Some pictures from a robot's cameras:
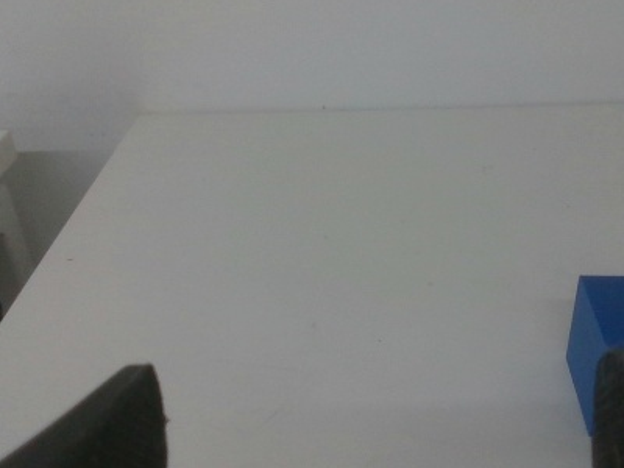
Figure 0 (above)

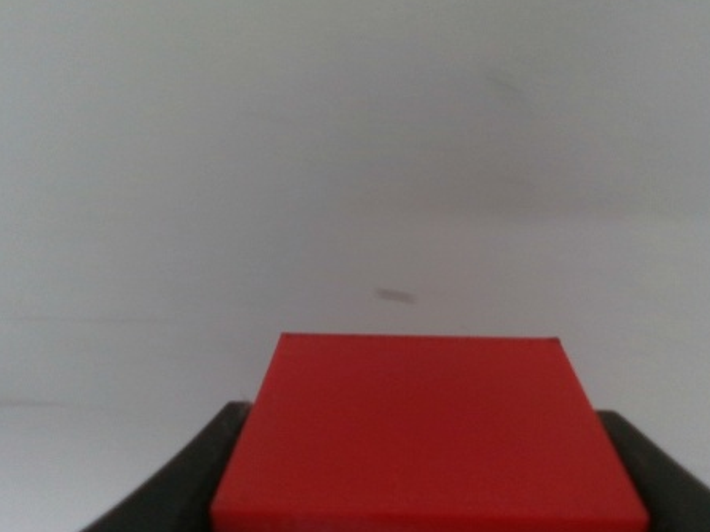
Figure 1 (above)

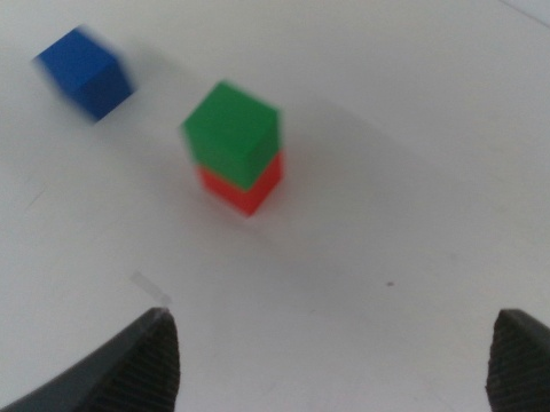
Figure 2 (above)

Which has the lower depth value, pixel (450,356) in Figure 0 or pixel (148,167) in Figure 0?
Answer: pixel (450,356) in Figure 0
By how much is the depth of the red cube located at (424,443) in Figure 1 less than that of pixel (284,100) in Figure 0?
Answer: 20.9 inches
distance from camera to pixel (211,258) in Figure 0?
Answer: approx. 17.7 inches
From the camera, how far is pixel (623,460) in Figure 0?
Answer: approx. 4.1 inches
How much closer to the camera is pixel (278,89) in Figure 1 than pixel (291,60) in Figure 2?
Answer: 13.1 inches
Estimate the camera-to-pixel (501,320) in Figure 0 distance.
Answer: approx. 14.8 inches
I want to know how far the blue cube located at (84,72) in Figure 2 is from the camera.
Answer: approx. 17.4 inches
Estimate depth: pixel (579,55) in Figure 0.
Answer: approx. 23.0 inches
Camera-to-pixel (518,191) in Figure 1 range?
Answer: approx. 7.2 inches
